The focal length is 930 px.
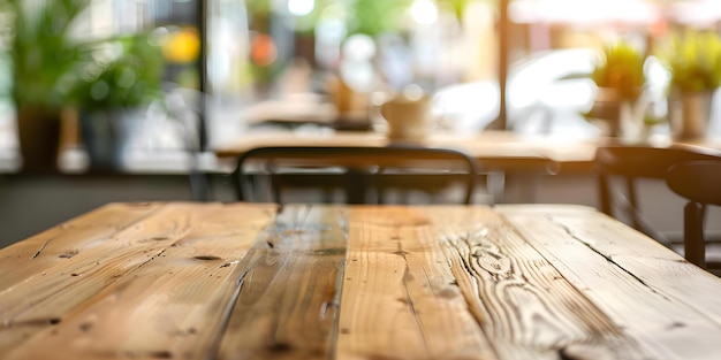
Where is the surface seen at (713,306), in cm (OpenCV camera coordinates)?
(37, 13, 98)

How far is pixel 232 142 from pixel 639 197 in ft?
8.05

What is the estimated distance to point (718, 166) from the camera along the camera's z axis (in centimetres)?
168

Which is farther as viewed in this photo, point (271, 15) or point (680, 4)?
point (271, 15)

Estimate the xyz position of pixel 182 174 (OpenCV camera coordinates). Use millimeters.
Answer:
(-902, -29, 4730)

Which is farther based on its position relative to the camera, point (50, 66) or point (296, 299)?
point (50, 66)

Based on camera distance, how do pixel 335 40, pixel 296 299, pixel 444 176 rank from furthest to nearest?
pixel 335 40 → pixel 444 176 → pixel 296 299

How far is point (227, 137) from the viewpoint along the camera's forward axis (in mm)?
5527

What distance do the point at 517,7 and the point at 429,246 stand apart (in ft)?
11.7

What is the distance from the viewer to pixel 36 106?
4617 millimetres

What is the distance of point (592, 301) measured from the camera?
1.01 meters

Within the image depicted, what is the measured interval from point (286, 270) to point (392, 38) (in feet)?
16.6

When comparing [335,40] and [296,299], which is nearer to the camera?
[296,299]

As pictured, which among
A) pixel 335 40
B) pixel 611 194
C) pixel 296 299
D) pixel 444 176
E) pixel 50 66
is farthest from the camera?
pixel 335 40

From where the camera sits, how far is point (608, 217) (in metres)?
1.68

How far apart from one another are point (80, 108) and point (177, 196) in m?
0.65

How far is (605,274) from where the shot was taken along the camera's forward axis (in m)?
1.16

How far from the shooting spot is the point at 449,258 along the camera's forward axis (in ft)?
4.17

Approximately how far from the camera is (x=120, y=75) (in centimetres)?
461

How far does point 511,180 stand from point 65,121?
2.37 metres

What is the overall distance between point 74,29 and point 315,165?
2.47 m

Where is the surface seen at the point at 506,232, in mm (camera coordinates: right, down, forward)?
(233, 85, 1495)

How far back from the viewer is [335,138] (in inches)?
119
